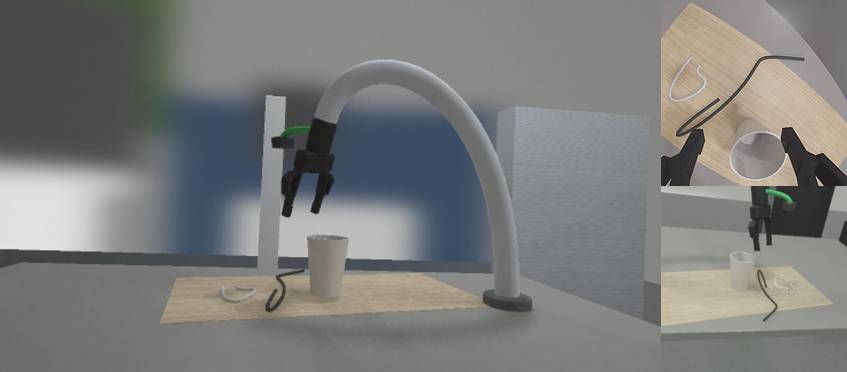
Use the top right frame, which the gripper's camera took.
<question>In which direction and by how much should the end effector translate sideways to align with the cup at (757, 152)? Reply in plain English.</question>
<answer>Looks like 3.0 cm to the right.</answer>
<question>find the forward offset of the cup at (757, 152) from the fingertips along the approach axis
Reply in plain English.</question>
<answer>9.2 cm.</answer>
